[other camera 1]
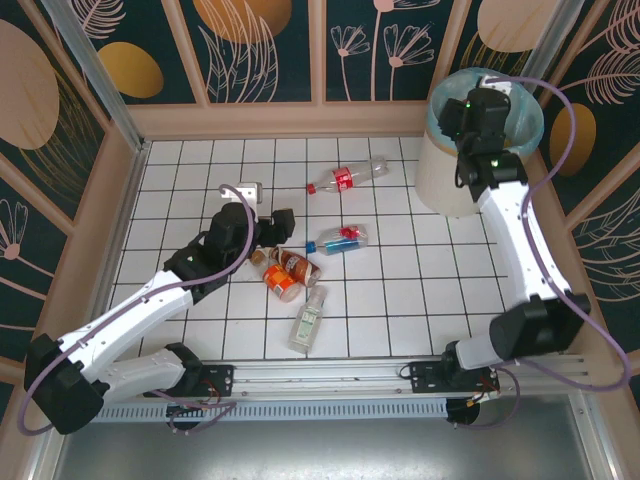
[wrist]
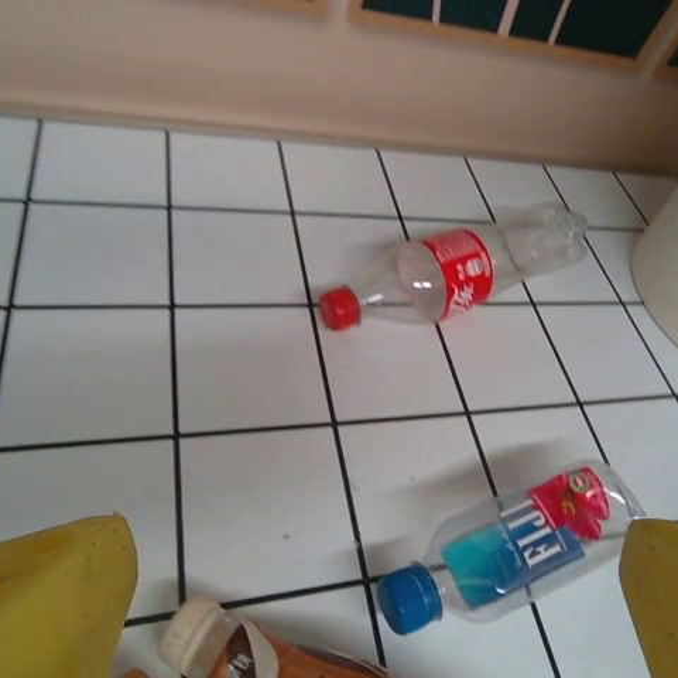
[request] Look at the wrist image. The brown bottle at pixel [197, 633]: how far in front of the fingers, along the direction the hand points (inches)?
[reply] 3.9
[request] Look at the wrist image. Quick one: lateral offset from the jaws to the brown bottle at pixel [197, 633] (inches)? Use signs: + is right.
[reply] -3.2
